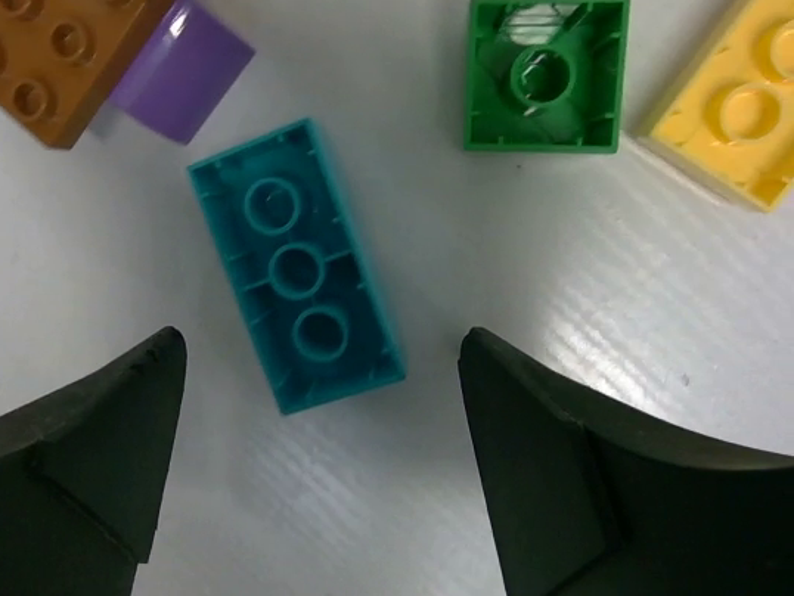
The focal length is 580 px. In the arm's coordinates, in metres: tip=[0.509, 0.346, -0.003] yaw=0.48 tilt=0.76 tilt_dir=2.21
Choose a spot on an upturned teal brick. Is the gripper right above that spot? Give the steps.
Upturned teal brick: pixel (297, 263)
Where the gripper would land: (321, 342)
Error right in the image: about -0.005 m
Error up in the image: about 0.022 m
Image right, in the arm's axes = (cos(yaw), sin(yaw)) = (cos(0.48), sin(0.48)) = (0.887, 0.462)
Image up, in the arm's axes = (-sin(yaw), cos(yaw)) = (-0.462, 0.887)
Move = error right * image right + error up * image up = -0.005 * (0.887, 0.462) + 0.022 * (-0.462, 0.887) = (-0.015, 0.017) m
Goal = tip + move = (0.509, 0.346) + (-0.015, 0.017) = (0.494, 0.363) m
Length of the move = sqrt((-0.015)^2 + 0.017^2) = 0.023 m
Lined up (within 0.02 m)? 0.023 >= 0.02, so no
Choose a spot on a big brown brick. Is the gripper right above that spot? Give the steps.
Big brown brick: pixel (86, 12)
Where the gripper would land: (321, 342)
Error right in the image: about -0.047 m
Error up in the image: about 0.078 m
Image right, in the arm's axes = (cos(yaw), sin(yaw)) = (cos(0.48), sin(0.48)) = (0.887, 0.462)
Image up, in the arm's axes = (-sin(yaw), cos(yaw)) = (-0.462, 0.887)
Move = error right * image right + error up * image up = -0.047 * (0.887, 0.462) + 0.078 * (-0.462, 0.887) = (-0.078, 0.047) m
Goal = tip + move = (0.509, 0.346) + (-0.078, 0.047) = (0.431, 0.393) m
Length of the move = sqrt((-0.078)^2 + 0.047^2) = 0.091 m
Lined up (within 0.02 m)? 0.091 >= 0.02, so no
